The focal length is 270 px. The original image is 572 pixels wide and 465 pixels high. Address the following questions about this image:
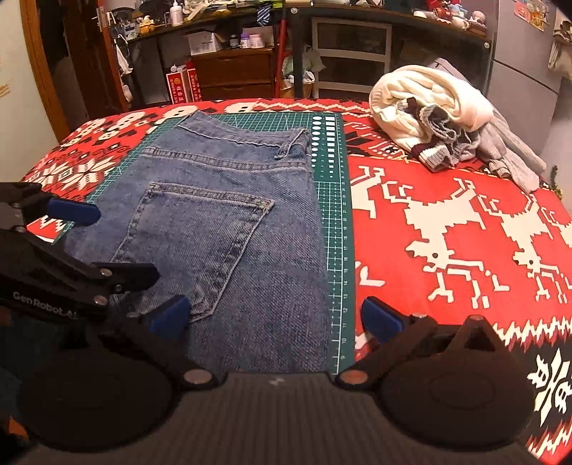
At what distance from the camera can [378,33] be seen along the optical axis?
3.499ft

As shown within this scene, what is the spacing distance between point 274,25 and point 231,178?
1.305 meters

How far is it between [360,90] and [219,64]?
2.735 feet

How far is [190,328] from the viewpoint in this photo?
0.468 feet

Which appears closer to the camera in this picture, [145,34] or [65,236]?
[65,236]

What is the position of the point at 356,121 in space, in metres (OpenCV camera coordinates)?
(0.118, -0.169, 0.355)

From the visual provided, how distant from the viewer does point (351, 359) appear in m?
0.134

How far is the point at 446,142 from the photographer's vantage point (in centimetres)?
25.2

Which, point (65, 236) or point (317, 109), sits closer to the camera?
point (65, 236)

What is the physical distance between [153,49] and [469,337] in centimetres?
230.9

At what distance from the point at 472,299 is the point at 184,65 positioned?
185.3 centimetres

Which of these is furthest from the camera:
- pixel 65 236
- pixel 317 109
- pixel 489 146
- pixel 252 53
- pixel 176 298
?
pixel 252 53

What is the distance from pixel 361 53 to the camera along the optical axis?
118.8 centimetres

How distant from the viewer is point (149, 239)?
193mm

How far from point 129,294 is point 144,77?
227.0 centimetres

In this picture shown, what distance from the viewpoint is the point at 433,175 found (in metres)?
0.252

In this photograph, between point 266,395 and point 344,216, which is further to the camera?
point 344,216

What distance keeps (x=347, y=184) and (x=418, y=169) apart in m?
0.096

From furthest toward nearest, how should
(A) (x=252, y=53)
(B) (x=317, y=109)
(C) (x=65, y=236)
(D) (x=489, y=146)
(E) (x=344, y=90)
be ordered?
(E) (x=344, y=90) → (A) (x=252, y=53) → (B) (x=317, y=109) → (D) (x=489, y=146) → (C) (x=65, y=236)

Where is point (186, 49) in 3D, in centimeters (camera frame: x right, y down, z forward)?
(-64.8, -134.8, 149.5)

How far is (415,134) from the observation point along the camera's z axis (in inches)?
10.95

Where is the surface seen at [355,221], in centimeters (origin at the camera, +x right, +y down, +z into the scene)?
(6.5, -1.2, 21.2)

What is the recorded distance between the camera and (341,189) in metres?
0.238
